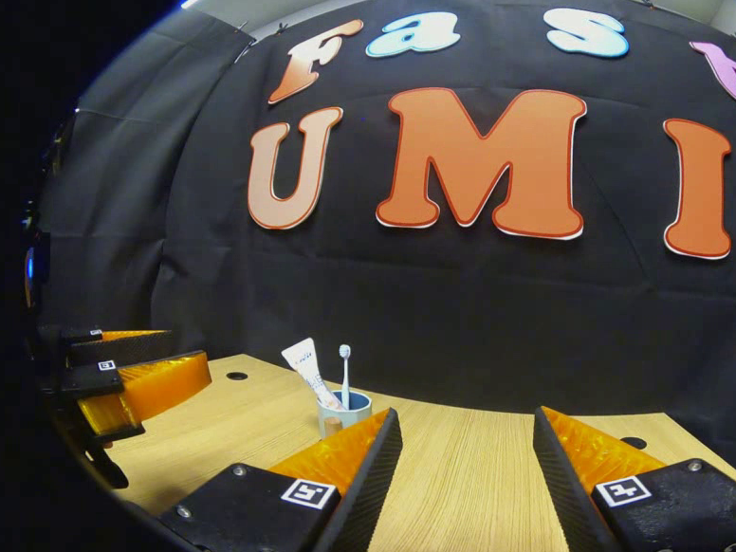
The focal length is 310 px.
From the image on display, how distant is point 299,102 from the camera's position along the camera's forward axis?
65.8 centimetres

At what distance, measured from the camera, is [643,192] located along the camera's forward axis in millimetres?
338

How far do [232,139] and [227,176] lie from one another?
130 millimetres

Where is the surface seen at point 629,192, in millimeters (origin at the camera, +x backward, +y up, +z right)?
(-352, 173, 423)

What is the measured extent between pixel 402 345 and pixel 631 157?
598 millimetres

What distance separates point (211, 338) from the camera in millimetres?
855

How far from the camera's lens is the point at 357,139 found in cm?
58.3

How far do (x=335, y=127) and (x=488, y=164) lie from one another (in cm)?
35.9

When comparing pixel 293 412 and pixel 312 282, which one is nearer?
pixel 293 412

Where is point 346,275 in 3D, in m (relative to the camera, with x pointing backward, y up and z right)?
(-0.624, 0.001, -0.045)

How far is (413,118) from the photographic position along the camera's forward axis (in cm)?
51.8

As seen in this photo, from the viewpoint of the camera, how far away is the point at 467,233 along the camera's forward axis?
499 mm

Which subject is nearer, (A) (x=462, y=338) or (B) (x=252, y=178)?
(A) (x=462, y=338)

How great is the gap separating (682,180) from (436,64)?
554 mm

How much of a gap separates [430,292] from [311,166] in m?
0.411

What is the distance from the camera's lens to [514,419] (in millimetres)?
481

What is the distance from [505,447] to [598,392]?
8.73 inches

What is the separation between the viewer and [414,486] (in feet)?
1.056

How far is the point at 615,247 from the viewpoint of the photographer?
14.87 inches

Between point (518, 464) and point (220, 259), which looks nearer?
point (518, 464)

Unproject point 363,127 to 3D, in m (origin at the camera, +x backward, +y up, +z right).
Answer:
(-0.574, 0.349, -0.031)
